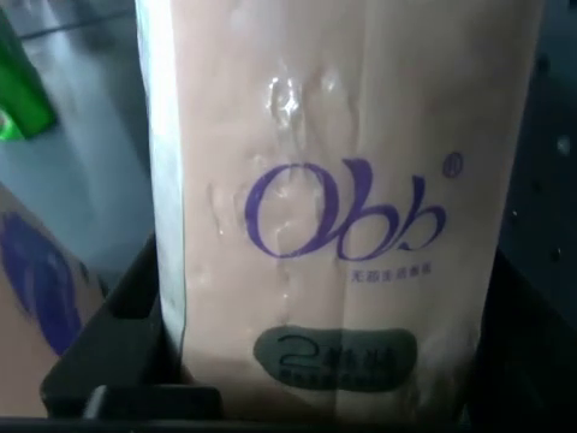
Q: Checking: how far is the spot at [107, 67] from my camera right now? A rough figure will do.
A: About 52 cm from the camera.
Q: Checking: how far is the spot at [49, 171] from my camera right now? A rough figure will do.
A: About 39 cm from the camera.
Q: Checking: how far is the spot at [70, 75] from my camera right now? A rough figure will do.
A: About 51 cm from the camera.
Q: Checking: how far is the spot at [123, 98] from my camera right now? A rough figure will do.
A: About 48 cm from the camera.
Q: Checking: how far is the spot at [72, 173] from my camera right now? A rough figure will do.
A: About 39 cm from the camera.
